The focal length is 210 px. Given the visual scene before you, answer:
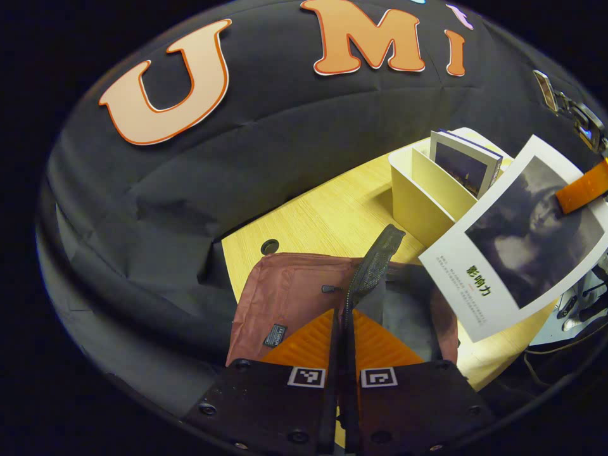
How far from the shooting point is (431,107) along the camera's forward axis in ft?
1.673

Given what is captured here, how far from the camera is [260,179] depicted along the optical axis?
528 millimetres

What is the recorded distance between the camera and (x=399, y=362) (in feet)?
0.218

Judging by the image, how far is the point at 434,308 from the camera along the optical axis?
281 millimetres

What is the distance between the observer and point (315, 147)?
0.510 metres

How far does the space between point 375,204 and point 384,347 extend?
0.516 metres

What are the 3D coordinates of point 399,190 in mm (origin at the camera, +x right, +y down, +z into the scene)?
(206, -96, 400)

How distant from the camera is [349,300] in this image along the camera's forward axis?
0.463 feet

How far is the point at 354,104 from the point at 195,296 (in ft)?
2.316

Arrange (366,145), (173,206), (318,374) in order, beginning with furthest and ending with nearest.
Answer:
1. (366,145)
2. (173,206)
3. (318,374)

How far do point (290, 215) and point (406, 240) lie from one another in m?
0.352

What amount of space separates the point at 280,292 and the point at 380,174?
1.731ft

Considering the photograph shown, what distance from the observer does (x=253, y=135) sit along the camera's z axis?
1.347ft

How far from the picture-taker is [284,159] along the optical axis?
0.504 metres

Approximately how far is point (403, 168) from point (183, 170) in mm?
521

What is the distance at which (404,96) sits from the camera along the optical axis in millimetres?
436

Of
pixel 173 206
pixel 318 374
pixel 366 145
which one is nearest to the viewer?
pixel 318 374

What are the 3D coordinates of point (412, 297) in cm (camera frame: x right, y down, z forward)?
(19.4, 14.7, 31.0)

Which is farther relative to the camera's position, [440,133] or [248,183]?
[248,183]

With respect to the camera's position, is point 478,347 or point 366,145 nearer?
point 478,347

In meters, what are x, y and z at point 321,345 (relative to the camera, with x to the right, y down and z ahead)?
(0.007, 0.070, 0.090)

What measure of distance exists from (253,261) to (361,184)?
0.428 metres
